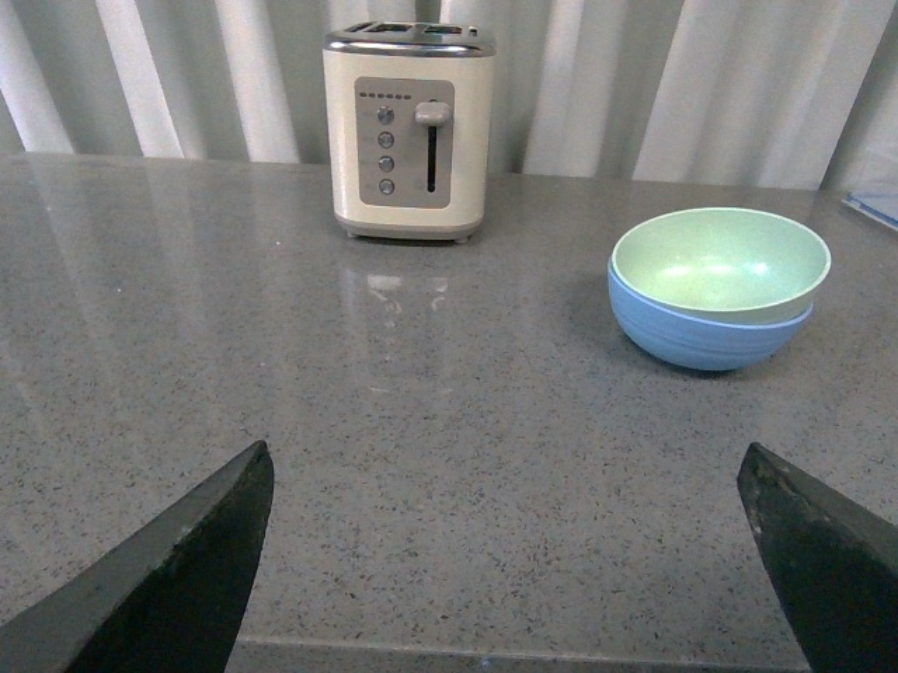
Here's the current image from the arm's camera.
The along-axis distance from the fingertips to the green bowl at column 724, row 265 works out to 32.7 cm.
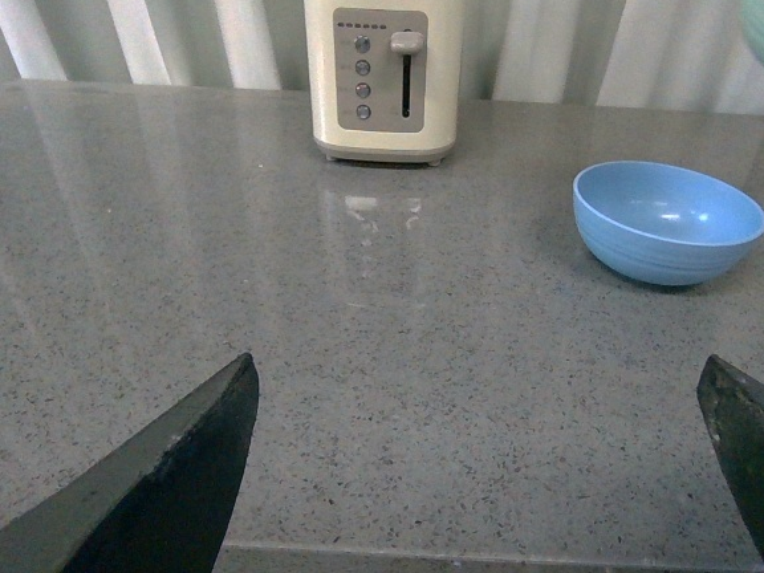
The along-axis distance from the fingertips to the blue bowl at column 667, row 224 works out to 31.4 cm.
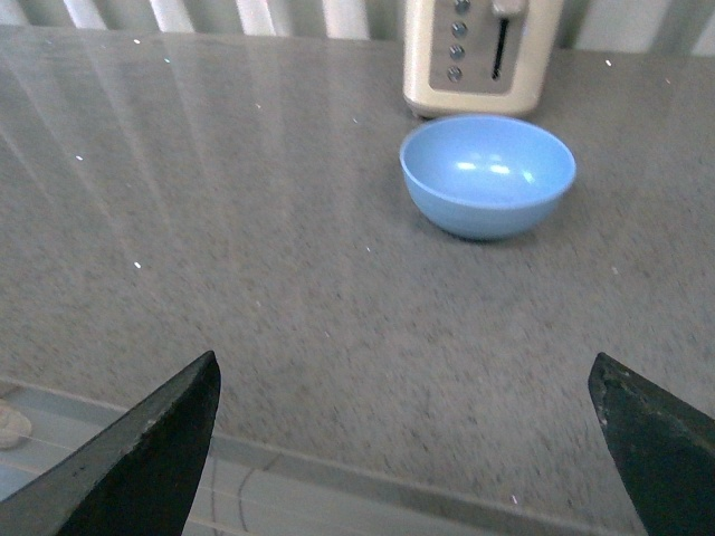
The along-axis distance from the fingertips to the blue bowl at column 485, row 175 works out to 32.3 cm.
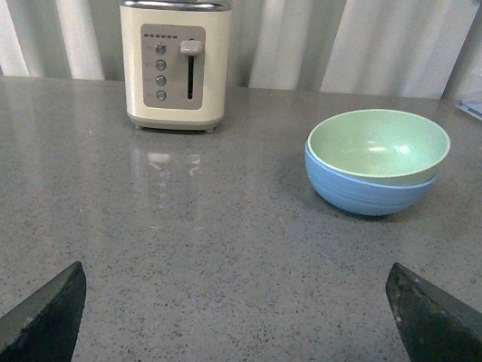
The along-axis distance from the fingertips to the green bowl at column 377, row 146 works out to 32.9 cm.
